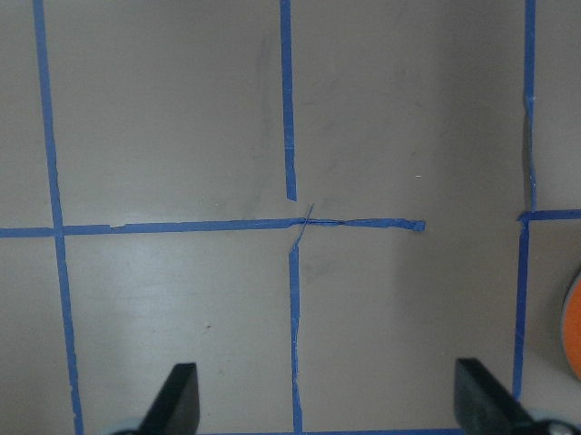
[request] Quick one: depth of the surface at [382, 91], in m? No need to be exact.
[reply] Estimated at 0.42 m.
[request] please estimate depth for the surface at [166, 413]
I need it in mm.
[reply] I'd estimate 113 mm.
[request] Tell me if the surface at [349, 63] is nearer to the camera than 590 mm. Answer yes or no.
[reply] Yes
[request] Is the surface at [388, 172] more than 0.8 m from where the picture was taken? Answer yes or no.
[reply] No
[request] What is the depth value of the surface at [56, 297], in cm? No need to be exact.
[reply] Around 45 cm.
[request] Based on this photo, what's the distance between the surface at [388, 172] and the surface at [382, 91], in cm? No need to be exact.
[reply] Looks like 8 cm.
